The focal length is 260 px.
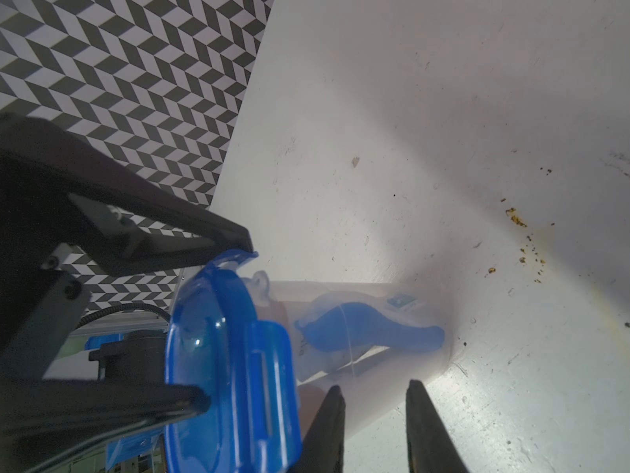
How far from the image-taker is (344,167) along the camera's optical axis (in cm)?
27.0

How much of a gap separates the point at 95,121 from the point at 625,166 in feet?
2.091

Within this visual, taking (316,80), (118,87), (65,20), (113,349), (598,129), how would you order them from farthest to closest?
(118,87) > (65,20) > (113,349) > (316,80) > (598,129)

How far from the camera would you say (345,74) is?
0.940 ft

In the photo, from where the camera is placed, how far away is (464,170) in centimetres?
17.1

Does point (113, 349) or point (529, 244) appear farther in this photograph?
point (113, 349)

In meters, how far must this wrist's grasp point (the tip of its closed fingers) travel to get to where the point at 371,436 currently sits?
0.151

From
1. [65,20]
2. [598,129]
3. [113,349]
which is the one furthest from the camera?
[65,20]

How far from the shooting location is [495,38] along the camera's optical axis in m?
0.166

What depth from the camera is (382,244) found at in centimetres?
21.9

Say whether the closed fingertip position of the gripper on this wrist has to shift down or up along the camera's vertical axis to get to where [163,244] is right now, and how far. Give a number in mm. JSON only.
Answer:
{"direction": "up", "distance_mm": 50}

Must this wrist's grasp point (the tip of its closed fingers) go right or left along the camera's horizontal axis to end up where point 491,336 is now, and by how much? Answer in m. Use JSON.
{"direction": "right", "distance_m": 0.091}

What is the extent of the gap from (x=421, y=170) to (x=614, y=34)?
0.120m

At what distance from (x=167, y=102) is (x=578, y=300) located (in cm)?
59.6

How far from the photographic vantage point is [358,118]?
10.31 inches

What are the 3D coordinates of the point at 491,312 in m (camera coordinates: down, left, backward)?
(0.044, -0.110, -0.146)

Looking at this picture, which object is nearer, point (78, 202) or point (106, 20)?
point (78, 202)

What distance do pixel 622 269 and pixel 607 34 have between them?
11.8 centimetres

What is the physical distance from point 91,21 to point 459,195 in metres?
0.526

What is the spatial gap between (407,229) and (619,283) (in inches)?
4.89

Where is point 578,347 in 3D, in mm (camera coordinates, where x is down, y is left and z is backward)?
(53, -134, -112)

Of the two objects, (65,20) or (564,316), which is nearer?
(564,316)

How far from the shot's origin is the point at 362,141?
0.254 metres

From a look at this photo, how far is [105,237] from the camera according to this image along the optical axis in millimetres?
132

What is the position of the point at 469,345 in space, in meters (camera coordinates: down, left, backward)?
(0.065, -0.100, -0.154)

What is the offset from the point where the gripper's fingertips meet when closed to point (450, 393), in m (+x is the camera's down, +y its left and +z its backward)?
(0.043, -0.073, -0.067)

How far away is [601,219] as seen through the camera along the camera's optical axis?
0.365 ft
